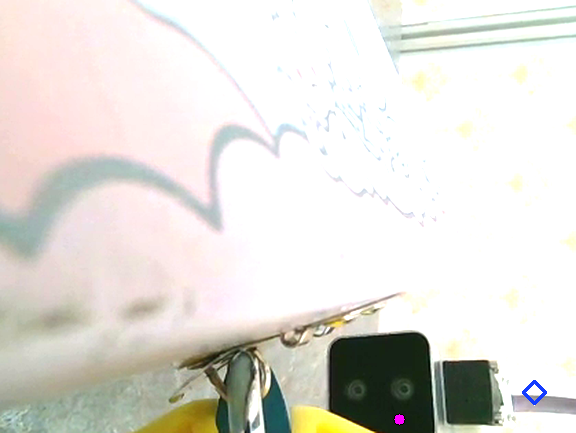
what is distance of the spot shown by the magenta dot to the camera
approx. 19.5 centimeters
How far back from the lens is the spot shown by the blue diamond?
approx. 62.8 centimeters
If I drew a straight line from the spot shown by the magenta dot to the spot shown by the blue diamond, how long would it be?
approx. 51.2 centimeters
